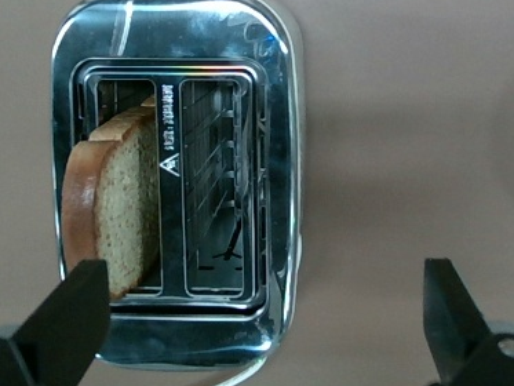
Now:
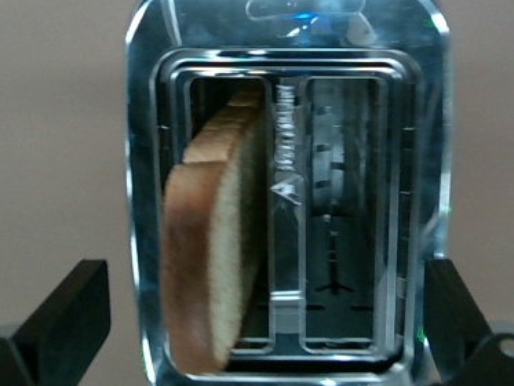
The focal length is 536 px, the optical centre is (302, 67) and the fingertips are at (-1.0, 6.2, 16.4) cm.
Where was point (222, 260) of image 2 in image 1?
[115, 214]
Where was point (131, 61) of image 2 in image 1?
[55, 67]
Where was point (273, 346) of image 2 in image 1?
[162, 291]
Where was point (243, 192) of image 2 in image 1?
[143, 170]
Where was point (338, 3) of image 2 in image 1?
[203, 25]
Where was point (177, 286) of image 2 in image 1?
[72, 227]
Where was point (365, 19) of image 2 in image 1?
[223, 37]
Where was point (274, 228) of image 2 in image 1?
[161, 194]
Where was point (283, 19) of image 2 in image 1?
[163, 37]
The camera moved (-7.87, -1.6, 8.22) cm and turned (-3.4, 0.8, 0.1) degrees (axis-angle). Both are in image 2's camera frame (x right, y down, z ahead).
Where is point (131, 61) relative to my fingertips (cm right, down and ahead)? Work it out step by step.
Match in image 1: (55, 67)
Lens distortion: small
Corrected for the turn = (55, 67) rotated by (3.4, -0.8, -0.1) degrees = (45, 35)
Shift in x = 45 - 131 = -86 px
Pixels from centre = 45 - 302 = -257 px
Depth = (focal length · move right - pixels from centre · move ahead) / shift = (536 · (-7.87) - (-257) · 8.22) / (-86) = (-4218.32 - (-2112.54)) / (-86) = -2105.78 / (-86) = 24.5 cm
Right of the camera = (x - centre x) · depth / focal length = (131 - 302) · 24.5 / 536 = -7.8 cm
Down from the camera = (y - centre y) · depth / focal length = (61 - 67) · 24.5 / 536 = -0.3 cm
Offset = (right, down, depth) - fingertips = (-7.8, -0.3, 24.5) - (-1.0, 6.2, 16.4) = (-6.8, -6.5, 8.1) cm
If I closed now, would that point be between the fingertips? no
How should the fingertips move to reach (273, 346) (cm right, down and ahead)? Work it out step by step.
Match in image 1: (162, 291)
Lens distortion: small
Corrected for the turn = (162, 291) rotated by (3.4, -0.8, -0.1) degrees = (158, 255)
Shift in x = 158 - 273 = -115 px
Pixels from centre = 158 - 302 = -144 px
Depth = (focal length · move right - pixels from centre · move ahead) / shift = (536 · (-7.87) - (-144) · 8.22) / (-115) = (-4218.32 - (-1183.68)) / (-115) = -3034.64 / (-115) = 26.4 cm
Right of the camera ≈ -1.4 cm
Down from the camera ≈ 13.9 cm
Offset = (right, down, depth) - fingertips = (-1.4, 13.9, 26.4) - (-1.0, 6.2, 16.4) = (-0.4, 7.7, 10.0) cm
If I closed now, would that point be between the fingertips? no
